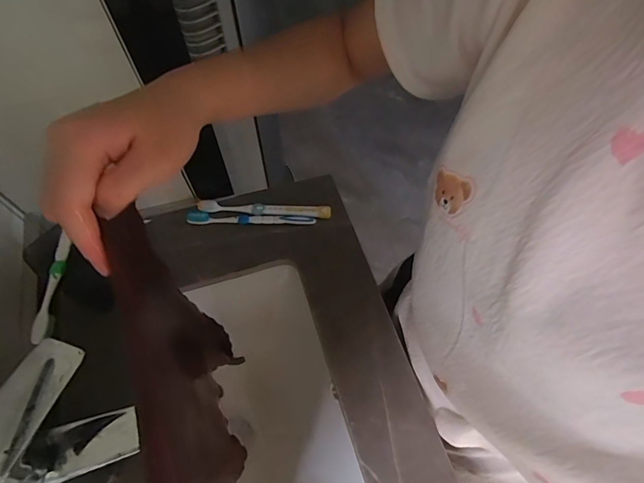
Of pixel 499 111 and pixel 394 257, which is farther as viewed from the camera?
pixel 394 257

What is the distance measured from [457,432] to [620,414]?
0.25 meters

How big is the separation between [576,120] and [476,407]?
22.2 centimetres

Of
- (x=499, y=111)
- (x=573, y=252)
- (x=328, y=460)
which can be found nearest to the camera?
(x=573, y=252)

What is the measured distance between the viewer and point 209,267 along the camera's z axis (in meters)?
0.54

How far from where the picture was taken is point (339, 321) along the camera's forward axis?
0.50 metres

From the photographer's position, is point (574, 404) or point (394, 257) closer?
point (574, 404)

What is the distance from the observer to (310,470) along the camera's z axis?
530 millimetres

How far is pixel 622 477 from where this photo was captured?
7.59 inches

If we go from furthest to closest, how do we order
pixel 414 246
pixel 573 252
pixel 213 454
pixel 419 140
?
pixel 419 140, pixel 414 246, pixel 213 454, pixel 573 252

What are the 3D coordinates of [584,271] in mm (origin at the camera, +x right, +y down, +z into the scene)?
(132, 15, 191)

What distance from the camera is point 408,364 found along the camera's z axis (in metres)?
0.47

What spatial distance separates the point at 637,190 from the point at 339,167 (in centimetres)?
143.4

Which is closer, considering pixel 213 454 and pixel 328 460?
pixel 213 454

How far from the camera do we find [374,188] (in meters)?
1.60

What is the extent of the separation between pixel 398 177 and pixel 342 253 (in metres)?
1.15

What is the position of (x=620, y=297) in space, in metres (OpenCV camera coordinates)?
(0.141, 0.026, 0.179)

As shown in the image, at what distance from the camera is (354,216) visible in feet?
5.09

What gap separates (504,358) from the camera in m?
0.26

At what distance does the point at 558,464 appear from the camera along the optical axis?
0.23 m

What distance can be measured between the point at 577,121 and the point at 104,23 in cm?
61.4

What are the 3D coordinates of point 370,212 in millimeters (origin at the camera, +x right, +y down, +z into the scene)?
(196, -116, 1562)

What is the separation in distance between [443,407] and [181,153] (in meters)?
0.39
